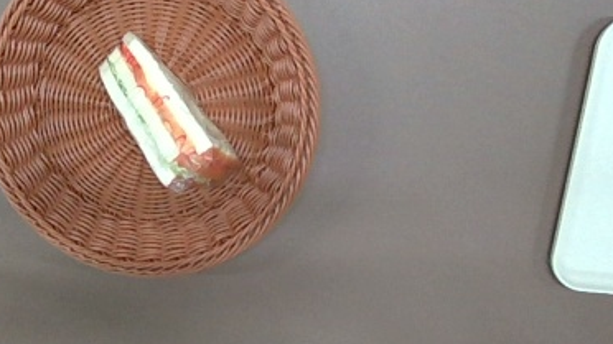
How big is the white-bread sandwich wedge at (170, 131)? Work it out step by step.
Real size: about 14.3 cm
Opposite edges: (111, 54), (210, 182)
Apparent size = sqrt((210 - 111)^2 + (182 - 54)^2) = 162 px
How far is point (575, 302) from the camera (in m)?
0.632
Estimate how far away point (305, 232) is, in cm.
62.2
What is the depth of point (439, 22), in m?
0.583
